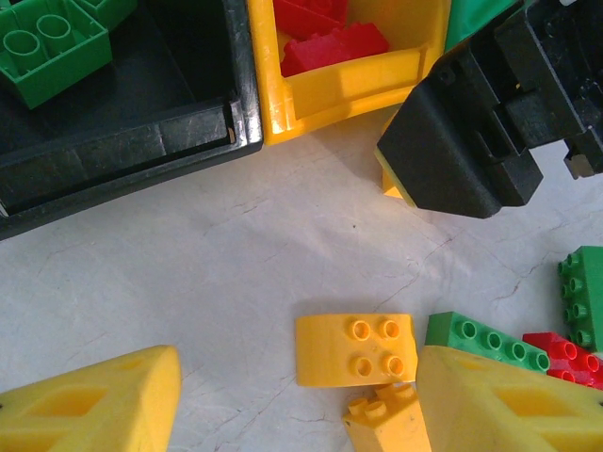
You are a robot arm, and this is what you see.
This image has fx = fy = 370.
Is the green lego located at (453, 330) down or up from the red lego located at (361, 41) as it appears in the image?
down

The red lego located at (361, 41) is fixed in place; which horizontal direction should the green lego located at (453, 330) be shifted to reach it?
left

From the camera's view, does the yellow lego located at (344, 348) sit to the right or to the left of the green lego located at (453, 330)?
left

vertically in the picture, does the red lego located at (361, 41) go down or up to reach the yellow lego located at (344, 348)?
down

